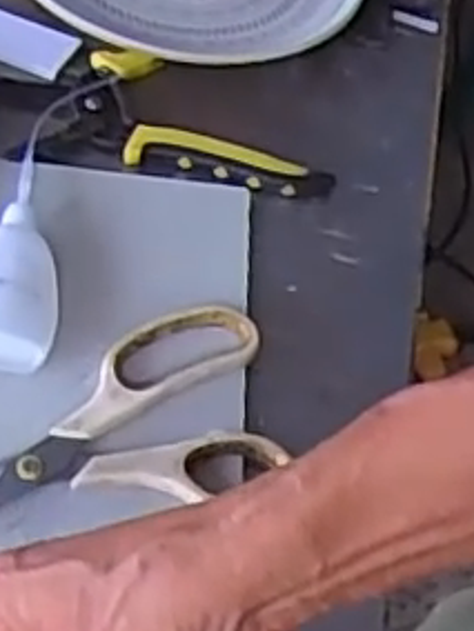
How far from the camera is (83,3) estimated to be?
25.07 inches

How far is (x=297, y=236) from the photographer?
23.79 inches

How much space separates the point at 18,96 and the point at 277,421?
21.7 centimetres

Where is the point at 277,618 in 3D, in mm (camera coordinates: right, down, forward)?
(12, 92, 382)

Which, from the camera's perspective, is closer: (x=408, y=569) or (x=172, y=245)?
(x=408, y=569)

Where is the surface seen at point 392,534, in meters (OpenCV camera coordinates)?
(0.046, 0.065, 0.376)

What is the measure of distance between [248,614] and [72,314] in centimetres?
20.7

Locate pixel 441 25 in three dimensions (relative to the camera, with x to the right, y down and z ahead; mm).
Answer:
(114, -163, 712)

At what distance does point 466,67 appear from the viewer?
1591 millimetres

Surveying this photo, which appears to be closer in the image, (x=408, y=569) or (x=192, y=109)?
(x=408, y=569)

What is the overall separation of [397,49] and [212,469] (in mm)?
291

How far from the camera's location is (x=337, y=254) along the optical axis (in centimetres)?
60.4

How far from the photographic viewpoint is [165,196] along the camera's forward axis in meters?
0.604

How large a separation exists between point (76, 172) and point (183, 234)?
6.2 cm

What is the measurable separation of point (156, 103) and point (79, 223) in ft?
0.285

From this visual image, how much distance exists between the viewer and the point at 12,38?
64.7cm

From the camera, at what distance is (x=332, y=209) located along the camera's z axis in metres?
0.618

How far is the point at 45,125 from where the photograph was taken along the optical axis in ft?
2.036

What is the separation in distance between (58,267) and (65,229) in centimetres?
2.4

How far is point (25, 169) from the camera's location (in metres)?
0.583
